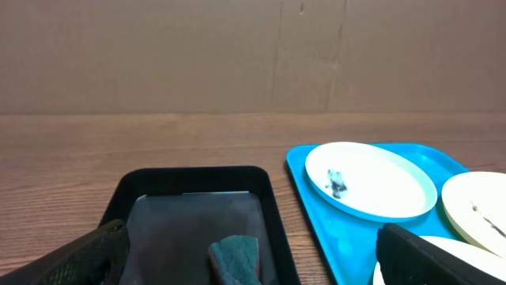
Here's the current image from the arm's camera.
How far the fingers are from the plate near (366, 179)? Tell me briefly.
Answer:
The gap is 36.6cm.
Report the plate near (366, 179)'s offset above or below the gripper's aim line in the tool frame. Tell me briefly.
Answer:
Go 16.1cm down.
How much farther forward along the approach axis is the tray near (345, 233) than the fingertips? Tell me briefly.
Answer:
Something like 16.6cm.
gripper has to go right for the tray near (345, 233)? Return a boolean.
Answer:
True
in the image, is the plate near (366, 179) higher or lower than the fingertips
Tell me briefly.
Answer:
The plate near (366, 179) is higher in the image.
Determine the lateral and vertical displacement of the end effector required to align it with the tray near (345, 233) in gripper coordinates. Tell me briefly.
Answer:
The gripper should go 11.3cm right and 16.7cm down.
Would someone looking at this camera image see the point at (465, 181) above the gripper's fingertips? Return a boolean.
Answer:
True.
